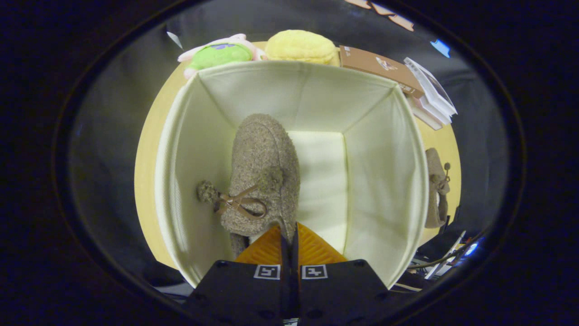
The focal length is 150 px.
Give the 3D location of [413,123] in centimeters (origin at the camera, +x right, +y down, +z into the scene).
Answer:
(10.8, -4.7, 9.5)

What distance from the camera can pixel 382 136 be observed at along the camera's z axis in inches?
5.71

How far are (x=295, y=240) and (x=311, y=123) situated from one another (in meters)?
0.186

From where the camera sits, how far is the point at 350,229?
0.219 m

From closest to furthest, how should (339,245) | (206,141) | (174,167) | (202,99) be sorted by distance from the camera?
(174,167) → (202,99) → (206,141) → (339,245)

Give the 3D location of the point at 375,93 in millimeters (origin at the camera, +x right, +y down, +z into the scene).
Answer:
(89, -94, 123)

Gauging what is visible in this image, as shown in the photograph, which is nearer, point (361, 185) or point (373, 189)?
point (373, 189)

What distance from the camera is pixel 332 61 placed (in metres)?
0.305

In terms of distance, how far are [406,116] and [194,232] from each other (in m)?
0.232

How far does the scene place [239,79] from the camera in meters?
0.108

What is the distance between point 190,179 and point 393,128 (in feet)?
0.671

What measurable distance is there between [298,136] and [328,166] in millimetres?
77

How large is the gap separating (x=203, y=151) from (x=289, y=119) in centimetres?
12.8

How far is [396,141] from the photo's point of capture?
123mm

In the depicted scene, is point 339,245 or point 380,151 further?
point 339,245

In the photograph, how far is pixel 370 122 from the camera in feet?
0.544

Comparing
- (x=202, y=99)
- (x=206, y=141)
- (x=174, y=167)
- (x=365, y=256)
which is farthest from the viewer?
(x=365, y=256)

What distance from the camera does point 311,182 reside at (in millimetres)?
236

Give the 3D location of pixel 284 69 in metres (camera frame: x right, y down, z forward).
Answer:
(-0.008, -0.100, 0.102)

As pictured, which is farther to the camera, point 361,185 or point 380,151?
point 361,185

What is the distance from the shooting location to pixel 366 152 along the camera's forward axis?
0.182 meters

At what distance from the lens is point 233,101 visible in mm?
144

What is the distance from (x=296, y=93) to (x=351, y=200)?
197mm
